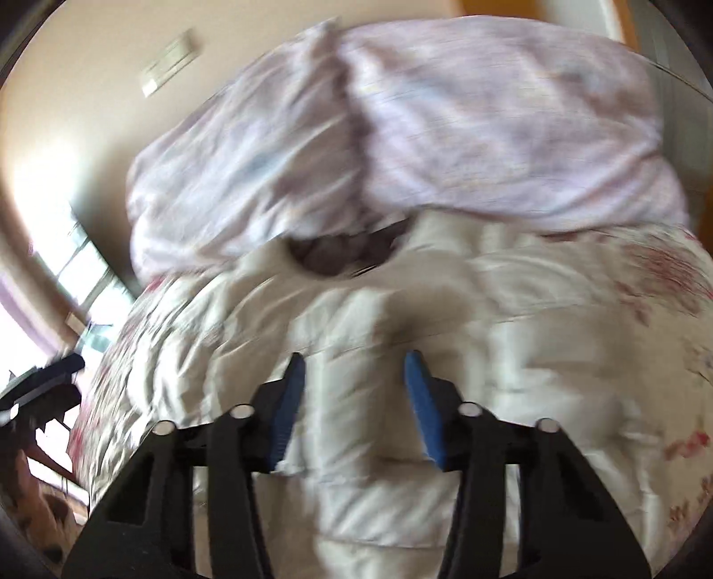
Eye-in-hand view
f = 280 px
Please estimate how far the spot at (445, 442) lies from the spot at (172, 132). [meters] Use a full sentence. distance from the spot at (445, 442) to the spot at (172, 132) is roughly 0.648 m
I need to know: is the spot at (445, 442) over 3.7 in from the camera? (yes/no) no
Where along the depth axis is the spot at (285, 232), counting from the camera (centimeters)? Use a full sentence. Relative to the camera, the spot at (285, 232) sits at a depth of 38.0 cm.
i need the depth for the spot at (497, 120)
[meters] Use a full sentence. In this image, the depth of the spot at (497, 120) is roughly 0.241 m.
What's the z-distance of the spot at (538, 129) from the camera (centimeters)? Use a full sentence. Looking through the camera, the spot at (538, 129) is about 22.5 cm away.
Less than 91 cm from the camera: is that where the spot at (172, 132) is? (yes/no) yes
